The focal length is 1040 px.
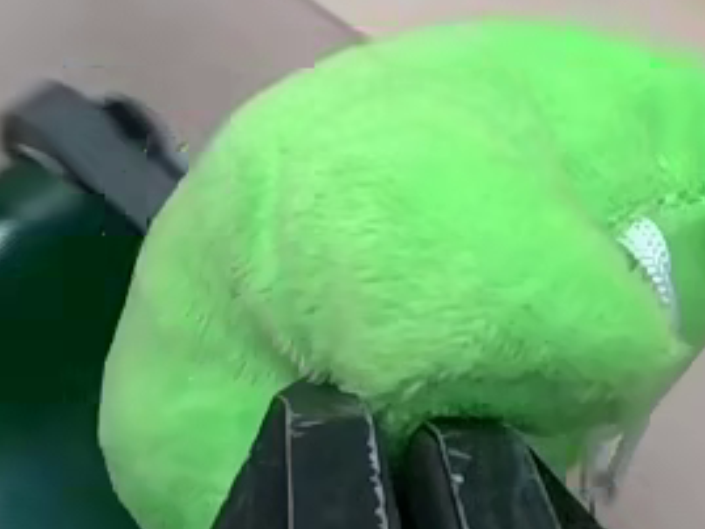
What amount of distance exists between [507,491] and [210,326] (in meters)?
0.044

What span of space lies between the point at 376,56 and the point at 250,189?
0.027 meters

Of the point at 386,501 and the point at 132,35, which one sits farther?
the point at 132,35

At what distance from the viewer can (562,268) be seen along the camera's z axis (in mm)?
91

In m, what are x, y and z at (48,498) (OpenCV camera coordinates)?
(-0.052, 0.040, 0.173)

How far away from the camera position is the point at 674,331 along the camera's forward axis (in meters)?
0.106

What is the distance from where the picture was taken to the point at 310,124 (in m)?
0.111

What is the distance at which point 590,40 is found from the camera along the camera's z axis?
125 millimetres

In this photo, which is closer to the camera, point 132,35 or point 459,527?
point 459,527

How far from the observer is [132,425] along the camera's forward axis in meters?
0.124

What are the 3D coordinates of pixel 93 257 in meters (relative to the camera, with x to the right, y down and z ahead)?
(-0.052, -0.001, 0.204)

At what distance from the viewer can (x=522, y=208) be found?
0.095m

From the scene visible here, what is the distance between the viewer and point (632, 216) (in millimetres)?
111

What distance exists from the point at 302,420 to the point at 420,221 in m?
0.021

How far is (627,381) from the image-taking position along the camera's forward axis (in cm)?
9.5

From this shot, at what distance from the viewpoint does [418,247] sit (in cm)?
9.1

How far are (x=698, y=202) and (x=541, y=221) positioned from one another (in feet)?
0.090

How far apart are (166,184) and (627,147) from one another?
12.1 centimetres

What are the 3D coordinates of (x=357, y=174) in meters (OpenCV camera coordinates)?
(0.000, -0.008, 0.099)

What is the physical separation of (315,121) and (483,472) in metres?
0.048
